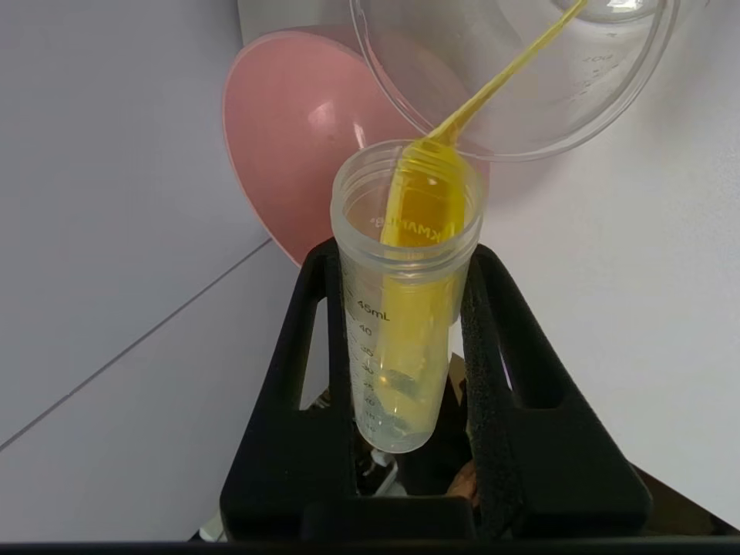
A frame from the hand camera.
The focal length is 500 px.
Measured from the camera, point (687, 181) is twenty-two centimetres away.
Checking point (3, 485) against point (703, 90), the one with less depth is point (703, 90).
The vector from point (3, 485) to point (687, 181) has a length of forty-five centimetres.
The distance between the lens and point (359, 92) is twenty-eight centimetres.
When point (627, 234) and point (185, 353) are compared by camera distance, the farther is point (185, 353).
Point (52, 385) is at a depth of thirty-three centimetres.
